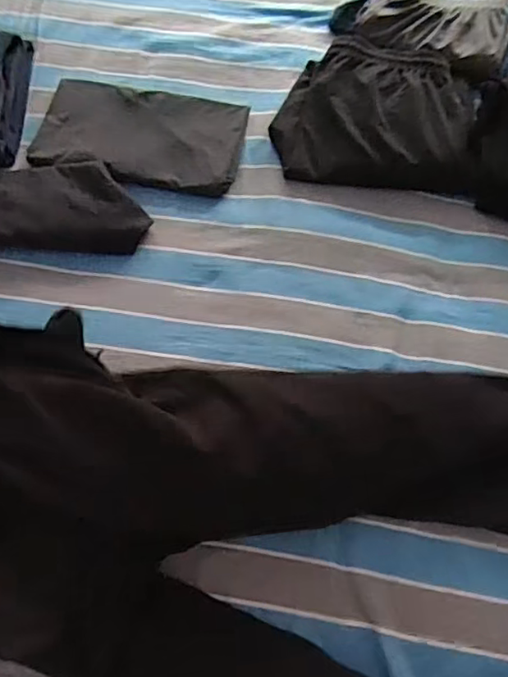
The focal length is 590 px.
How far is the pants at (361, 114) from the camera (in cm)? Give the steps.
Opposite edges: (270, 122), (476, 121)
Physical size ≈ 31.4 cm
Size in the image = sqrt((476 - 270)^2 + (122 - 121)^2) = 206 px
Distance = focal length * physical size / size in the image = 590 * 31.4 / 206 = 89.9 cm
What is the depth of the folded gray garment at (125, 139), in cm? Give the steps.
Opposite edges: (43, 118), (242, 153)
Physical size ≈ 30.4 cm
Size in the image = sqrt((242 - 43)^2 + (153 - 118)^2) = 202 px
Distance = focal length * physical size / size in the image = 590 * 30.4 / 202 = 88.8 cm
